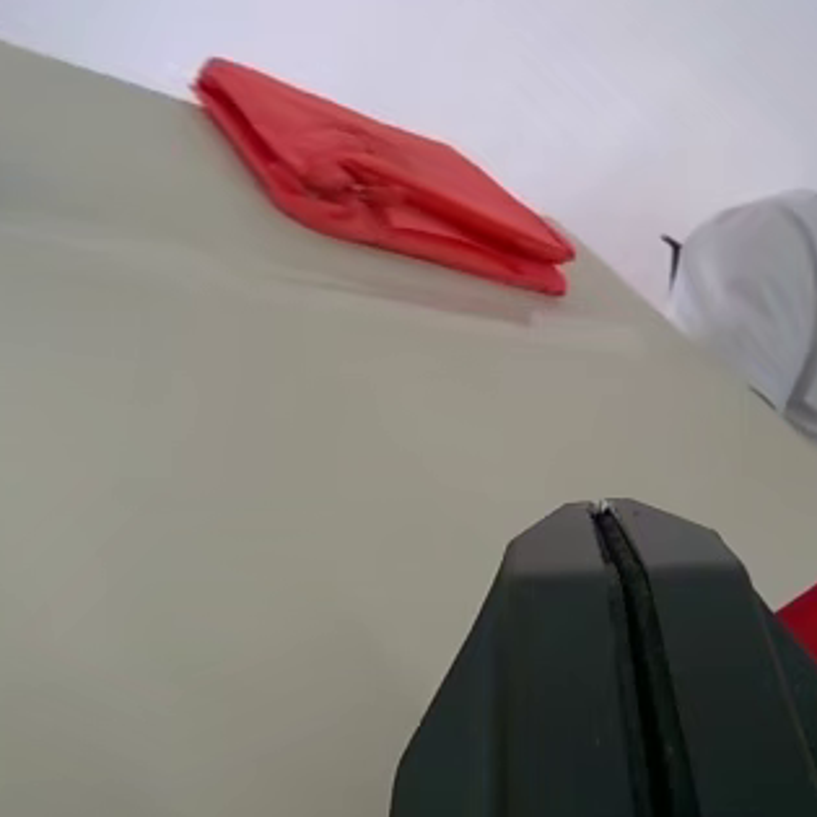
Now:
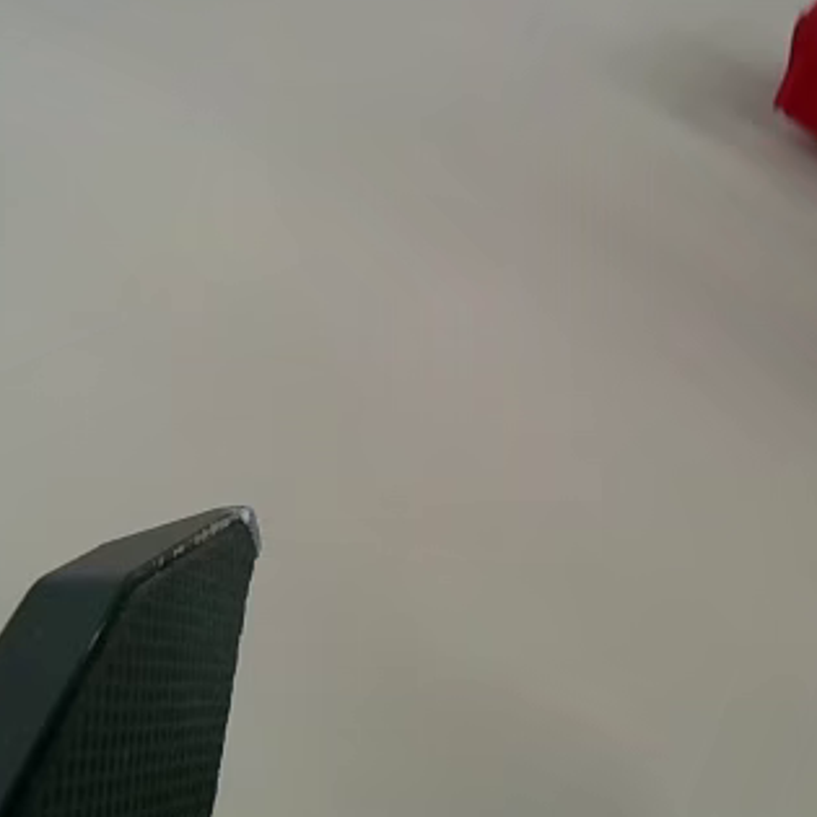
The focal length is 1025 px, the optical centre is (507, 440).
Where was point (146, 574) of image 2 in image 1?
on the gripper
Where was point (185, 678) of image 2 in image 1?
on the gripper
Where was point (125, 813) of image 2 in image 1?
on the gripper
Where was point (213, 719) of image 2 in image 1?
on the gripper
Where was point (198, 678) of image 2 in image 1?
on the gripper
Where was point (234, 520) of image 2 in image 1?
on the gripper
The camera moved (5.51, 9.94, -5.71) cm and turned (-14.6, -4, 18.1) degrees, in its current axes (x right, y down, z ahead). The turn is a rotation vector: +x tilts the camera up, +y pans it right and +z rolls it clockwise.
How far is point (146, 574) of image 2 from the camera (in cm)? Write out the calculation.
Match in image 1: it moves with the camera, so can't triangulate
Estimated depth ≈ 7.8 cm
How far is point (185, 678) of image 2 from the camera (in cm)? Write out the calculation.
Match in image 1: it moves with the camera, so can't triangulate
Estimated depth ≈ 8.2 cm
